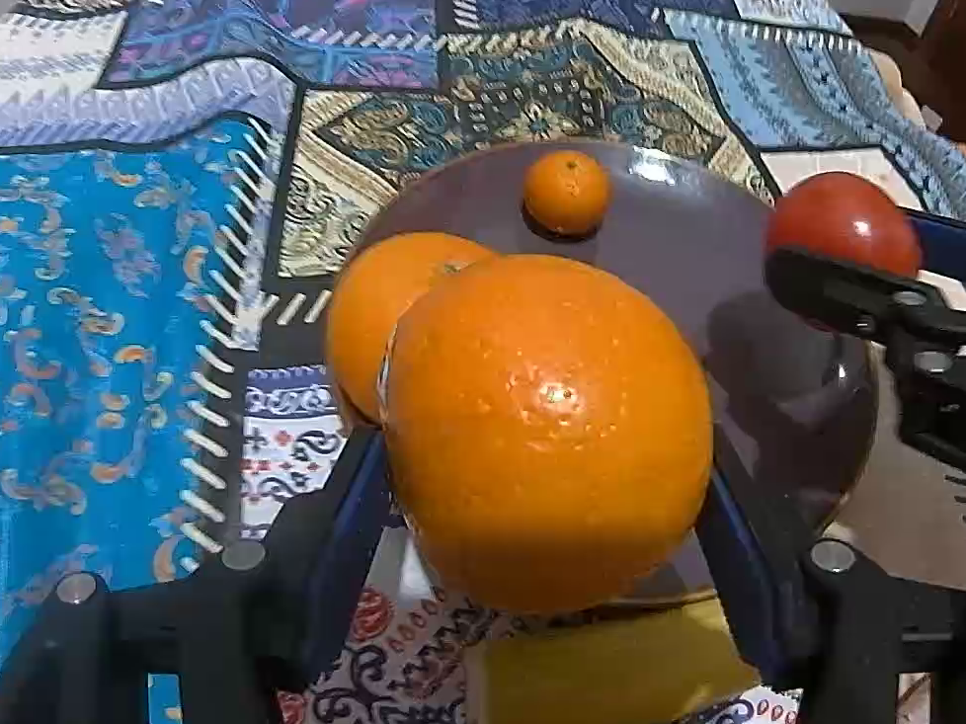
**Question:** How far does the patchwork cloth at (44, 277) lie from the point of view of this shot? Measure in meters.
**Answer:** 0.172

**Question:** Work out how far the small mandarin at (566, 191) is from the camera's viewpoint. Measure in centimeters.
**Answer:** 23.3

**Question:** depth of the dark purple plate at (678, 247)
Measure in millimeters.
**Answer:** 249

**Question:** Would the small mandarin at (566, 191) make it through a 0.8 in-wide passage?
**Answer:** nope

